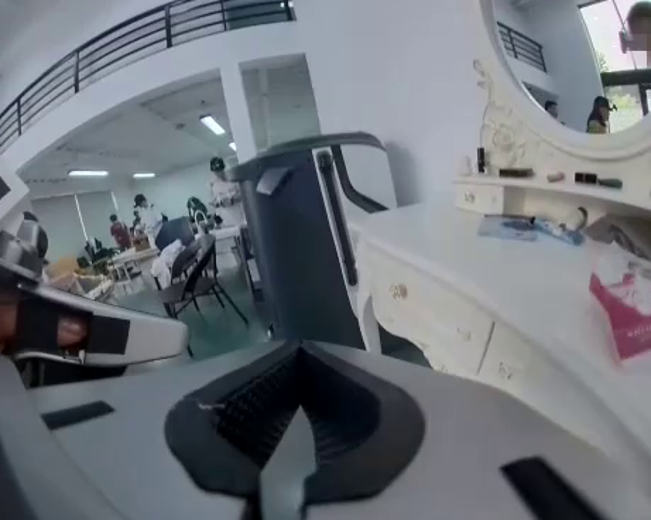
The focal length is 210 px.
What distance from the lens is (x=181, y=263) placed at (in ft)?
4.716

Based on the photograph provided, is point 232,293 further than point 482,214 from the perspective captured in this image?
Yes

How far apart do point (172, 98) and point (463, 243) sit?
3660mm

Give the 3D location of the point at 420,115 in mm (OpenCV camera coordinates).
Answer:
(385, -552, 705)

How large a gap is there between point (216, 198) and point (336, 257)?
2.319m

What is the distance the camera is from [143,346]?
0.079 m

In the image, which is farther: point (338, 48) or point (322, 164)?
point (338, 48)

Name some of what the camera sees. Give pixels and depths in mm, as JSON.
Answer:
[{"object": "table", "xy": [479, 303], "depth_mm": 252}]

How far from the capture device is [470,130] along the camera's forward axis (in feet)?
1.729

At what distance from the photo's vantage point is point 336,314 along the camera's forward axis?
3.049 ft

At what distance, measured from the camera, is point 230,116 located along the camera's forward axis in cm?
180.0

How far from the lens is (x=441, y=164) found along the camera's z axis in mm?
702

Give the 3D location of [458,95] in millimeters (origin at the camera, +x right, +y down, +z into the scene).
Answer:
(431, -494, 509)

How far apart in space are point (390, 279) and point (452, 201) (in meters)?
0.401

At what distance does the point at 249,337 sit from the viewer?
1372 millimetres

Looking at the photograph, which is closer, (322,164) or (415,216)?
(415,216)

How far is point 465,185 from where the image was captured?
0.508m

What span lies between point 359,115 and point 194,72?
192.0 cm
